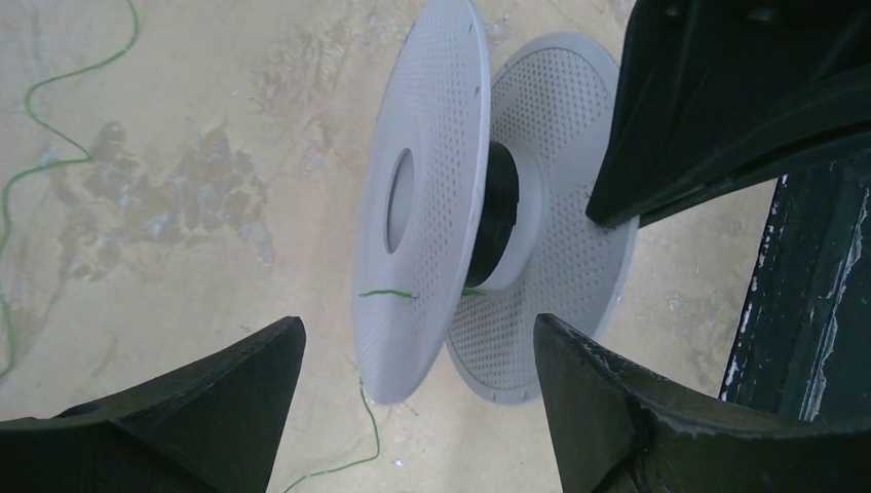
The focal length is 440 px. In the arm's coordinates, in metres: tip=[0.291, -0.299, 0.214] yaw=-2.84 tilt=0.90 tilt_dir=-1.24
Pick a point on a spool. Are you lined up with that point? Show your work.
Spool: pixel (432, 206)
Spot straight below the gripper: (421, 321)
Offset right in the image ≈ 0.004 m
Offset up in the image ≈ 0.044 m
Image right, in the arm's axes = (cos(yaw), sin(yaw)) = (cos(-2.84), sin(-2.84)) = (-0.955, -0.297)
Image up, in the arm's axes = (-sin(yaw), cos(yaw)) = (0.297, -0.955)
Move = offset right × image right + offset up × image up = 0.004 × (-0.955, -0.297) + 0.044 × (0.297, -0.955) = (0.009, -0.043) m
New position = tip + move = (0.291, -0.299) + (0.009, -0.043) = (0.300, -0.342) m
Length of the move = √(0.009² + (-0.043)²) = 0.044 m
Lined up (within 0.02 m)? 0.044 ≥ 0.02, so no
